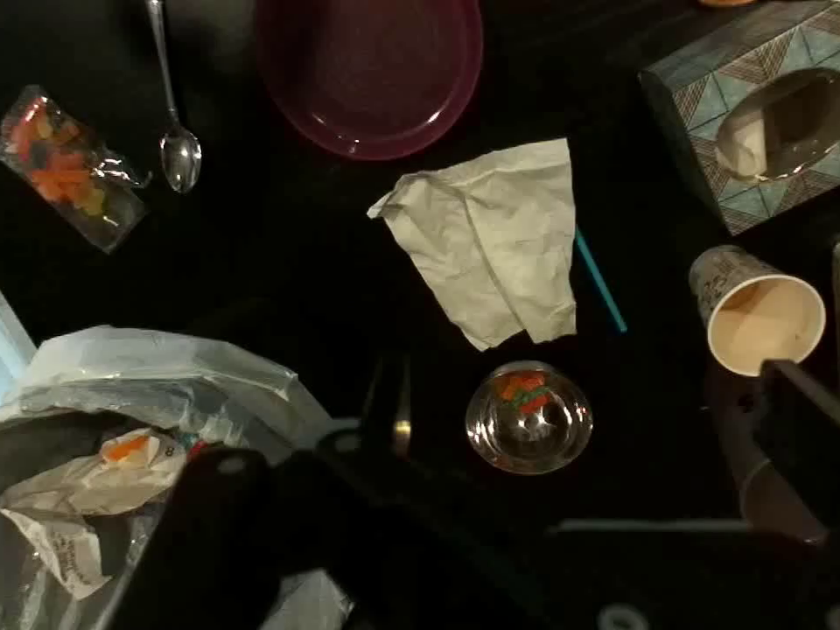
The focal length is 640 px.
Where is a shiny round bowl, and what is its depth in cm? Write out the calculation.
Position in the image: (528, 418)
Endpoints: (481, 385), (575, 456)
Size in pixels = √((575 - 481)² + (456 - 385)²) = 118 px
Real size ≈ 12.0 cm
Depth = focal length × real size / size in pixels = 640 × 12.0 / 118 = 65.1 cm
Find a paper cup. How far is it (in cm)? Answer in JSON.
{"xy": [761, 307], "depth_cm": 59.5}
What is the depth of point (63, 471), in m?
0.504
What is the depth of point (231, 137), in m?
0.584
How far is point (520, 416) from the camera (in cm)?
65.2
